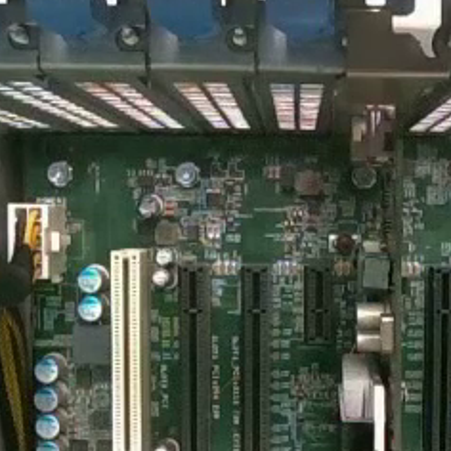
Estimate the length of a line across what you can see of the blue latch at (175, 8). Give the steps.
True span ≈ 1.1 cm
Edge pixels: (150, 8), (214, 8)
Apparent span = 214 - 150 = 64 px
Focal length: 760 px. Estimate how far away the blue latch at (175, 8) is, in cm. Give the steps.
Distance from the camera = focal length * true span / apparent span = 760 * 1.1 / 64 = 13.1 cm
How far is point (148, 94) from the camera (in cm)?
17.0
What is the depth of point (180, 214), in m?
0.250
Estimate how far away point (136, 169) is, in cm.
24.8
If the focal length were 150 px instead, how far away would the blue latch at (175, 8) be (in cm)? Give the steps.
Distance from the camera = focal length * true span / apparent span = 150 * 1.1 / 64 = 2.6 cm
